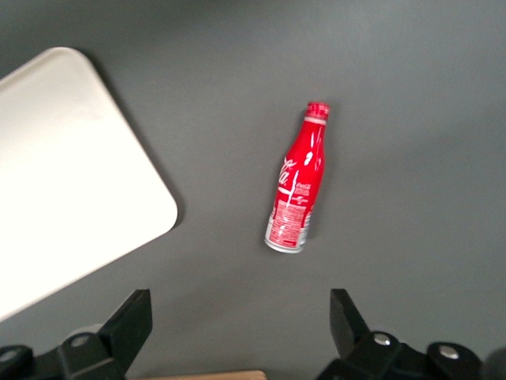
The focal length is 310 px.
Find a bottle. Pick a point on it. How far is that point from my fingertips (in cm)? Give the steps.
Where the fingertips would meet: at (237, 295), depth ≈ 15.5 cm
Bottle: at (301, 174), depth ≈ 36.5 cm
Forward = object depth − fingertip depth = 36.5 − 15.5 = 21.0 cm
Right of the fingertips ≈ 6.3 cm
Down from the fingertips ≈ -7.2 cm
Total distance = √(forward² + right² + down²) = √(21.0² + 6.3² + (-7.2)²) = 23.1 cm
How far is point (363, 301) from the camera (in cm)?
45.2
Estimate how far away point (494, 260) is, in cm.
43.7
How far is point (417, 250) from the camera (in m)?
0.434
